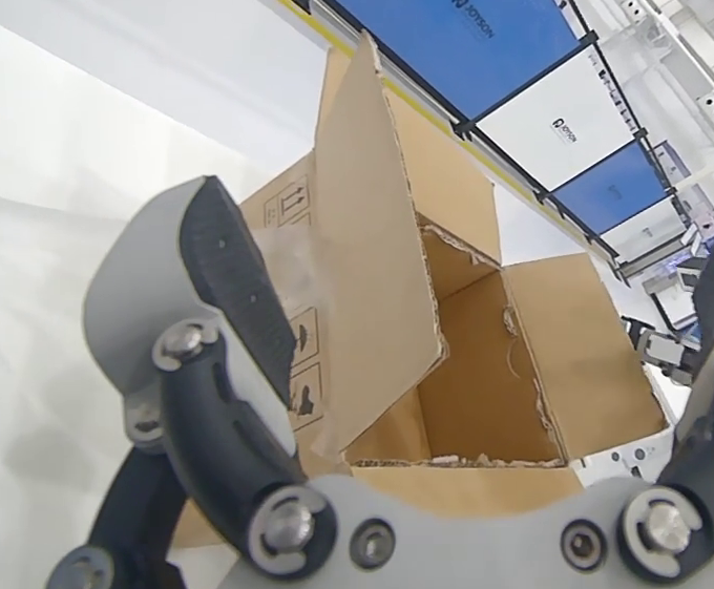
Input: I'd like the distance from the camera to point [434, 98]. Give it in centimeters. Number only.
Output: 315.4
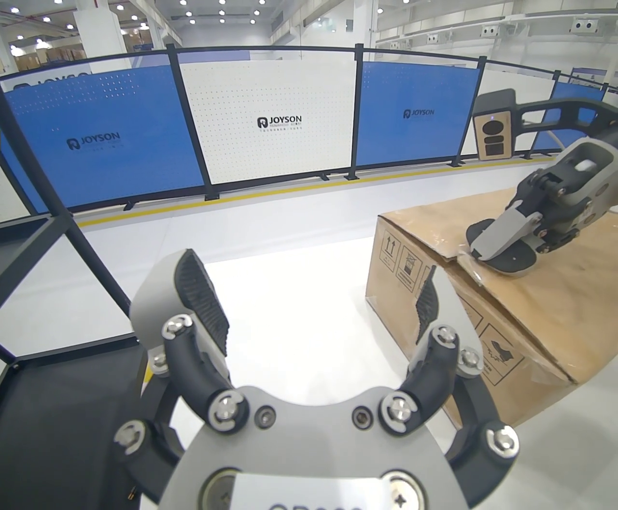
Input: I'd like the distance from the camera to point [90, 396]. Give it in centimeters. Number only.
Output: 46.3
